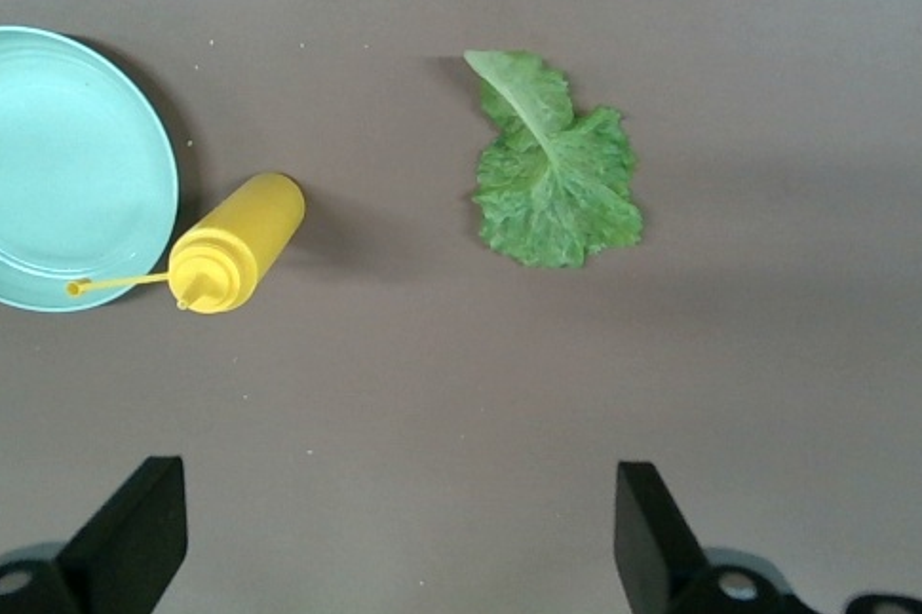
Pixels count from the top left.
TCP approach distance the lettuce = 34.2 centimetres
the lettuce side relative to gripper (left/right) = right
wrist image vertical delta from the tool axis to the lettuce = up: 5.3 centimetres
